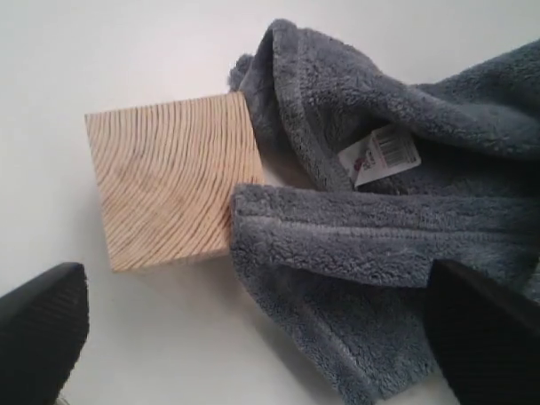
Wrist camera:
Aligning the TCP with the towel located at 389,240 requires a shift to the right.
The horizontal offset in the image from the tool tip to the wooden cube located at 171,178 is 4.2 cm to the left.
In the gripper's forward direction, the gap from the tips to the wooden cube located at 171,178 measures 10.0 cm.
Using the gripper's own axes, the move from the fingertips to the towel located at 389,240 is 6.8 cm to the right, 3.0 cm down and 10.1 cm forward.
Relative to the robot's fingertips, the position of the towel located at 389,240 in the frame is higher.
